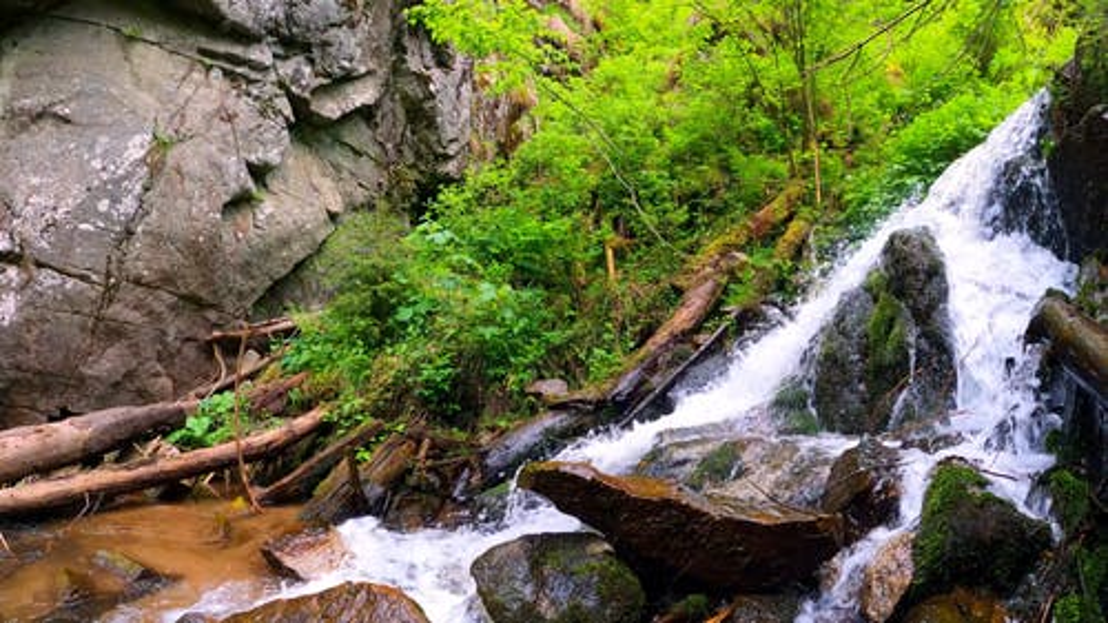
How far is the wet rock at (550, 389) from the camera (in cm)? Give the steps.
Endpoints: (525, 390), (569, 389)
True size ≈ 38.7 cm
Size in the image = √((569 - 525)² + (390 - 389)²) = 44 px
Focal length ≈ 810 px
Distance = focal length × true size / size in the image = 810 × 38.7 / 44 = 712.4 cm
